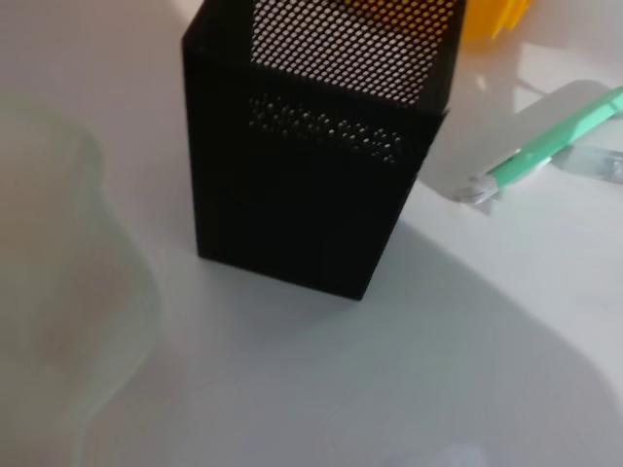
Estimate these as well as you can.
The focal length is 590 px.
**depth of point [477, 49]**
33.2 centimeters.

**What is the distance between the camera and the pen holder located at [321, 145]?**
17.3 centimeters.

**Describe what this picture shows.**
A black mesh container stands on a white surface, with a green pen-like item and a clear item to its right, something yellow-orange behind it, and a pale, blurry, translucent shape at the left edge.

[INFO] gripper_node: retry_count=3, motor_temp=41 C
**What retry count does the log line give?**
3 retries

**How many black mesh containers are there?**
Just one.

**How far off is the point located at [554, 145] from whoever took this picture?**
28.4 centimeters.

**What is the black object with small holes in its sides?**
It is a mesh pen holder.

